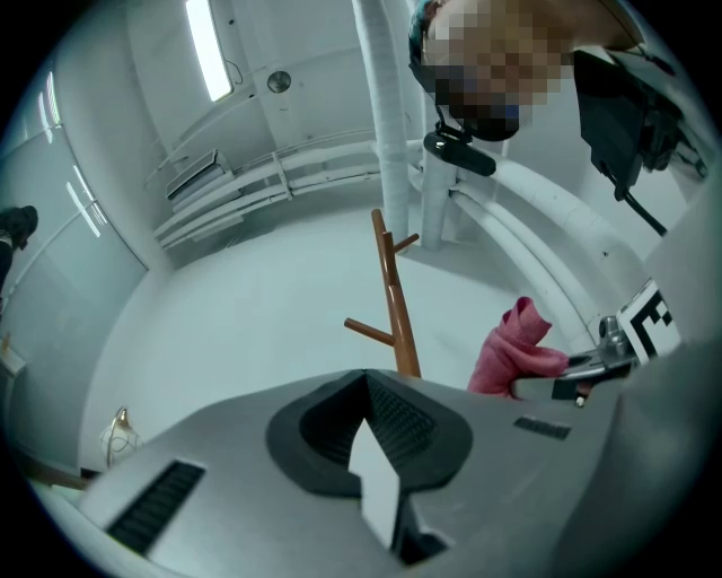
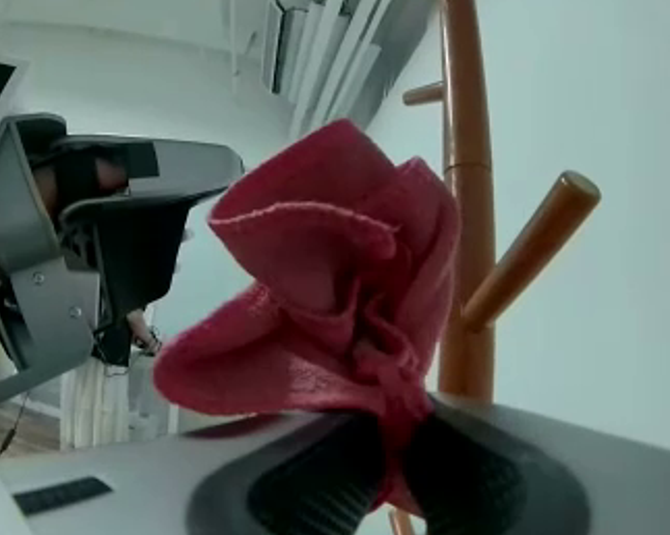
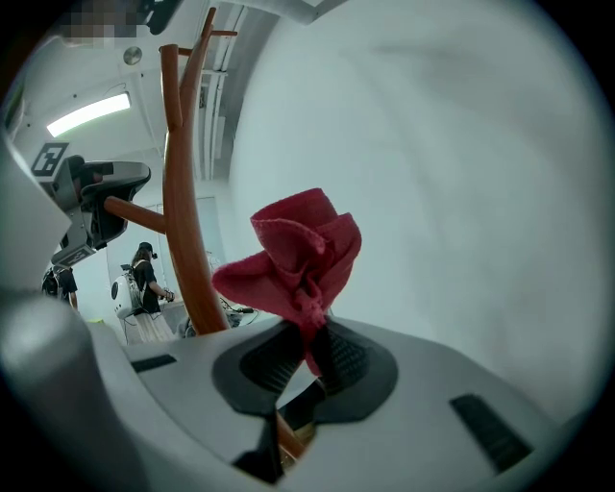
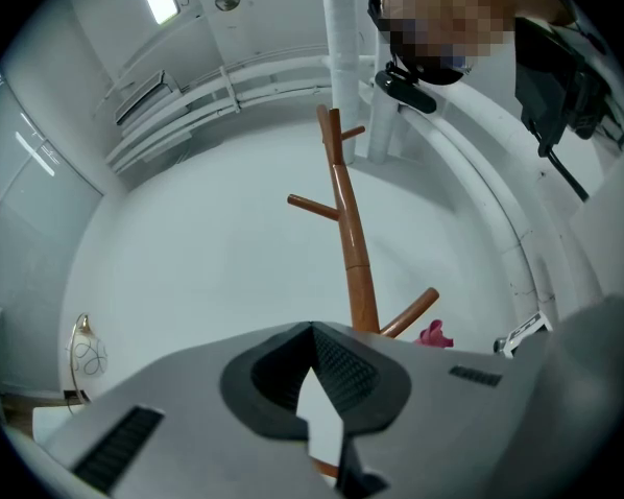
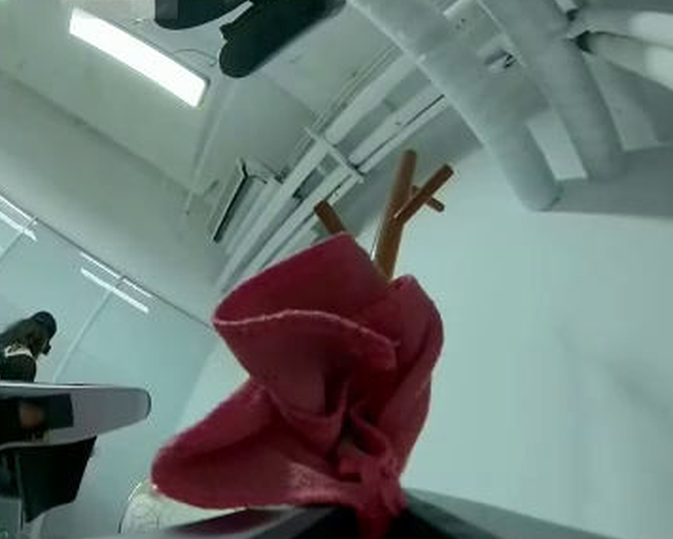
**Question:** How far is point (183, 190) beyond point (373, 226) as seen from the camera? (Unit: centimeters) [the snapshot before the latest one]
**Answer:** 32.5 cm

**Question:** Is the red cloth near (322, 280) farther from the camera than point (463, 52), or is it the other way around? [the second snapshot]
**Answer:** Point (463, 52)

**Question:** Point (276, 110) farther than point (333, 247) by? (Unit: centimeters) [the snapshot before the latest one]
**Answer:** 80.2 cm

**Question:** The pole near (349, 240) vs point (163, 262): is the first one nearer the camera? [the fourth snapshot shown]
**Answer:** Yes

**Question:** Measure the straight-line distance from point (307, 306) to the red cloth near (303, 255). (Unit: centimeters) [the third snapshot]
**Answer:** 3.5 cm

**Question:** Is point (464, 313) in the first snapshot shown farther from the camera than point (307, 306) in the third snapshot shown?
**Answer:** Yes

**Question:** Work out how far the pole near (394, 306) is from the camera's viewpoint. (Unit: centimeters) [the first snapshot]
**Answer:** 27.3 cm

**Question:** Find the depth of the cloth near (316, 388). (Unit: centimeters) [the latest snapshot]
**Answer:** 9.3 cm

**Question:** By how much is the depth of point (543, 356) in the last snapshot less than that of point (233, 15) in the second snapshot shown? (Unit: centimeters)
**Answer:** 157.3 cm

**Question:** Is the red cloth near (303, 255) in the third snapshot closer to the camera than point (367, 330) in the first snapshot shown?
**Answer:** Yes

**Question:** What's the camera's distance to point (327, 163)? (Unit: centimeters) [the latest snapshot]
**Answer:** 180.3 cm

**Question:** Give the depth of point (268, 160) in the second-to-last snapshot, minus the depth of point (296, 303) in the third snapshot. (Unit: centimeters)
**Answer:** 87.9 cm

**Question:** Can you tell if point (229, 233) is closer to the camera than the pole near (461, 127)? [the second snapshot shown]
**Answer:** Yes

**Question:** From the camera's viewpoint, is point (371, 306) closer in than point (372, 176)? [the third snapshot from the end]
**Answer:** No

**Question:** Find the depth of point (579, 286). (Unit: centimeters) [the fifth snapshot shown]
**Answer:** 47.3 cm

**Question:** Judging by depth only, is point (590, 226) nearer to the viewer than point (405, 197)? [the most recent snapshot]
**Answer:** No

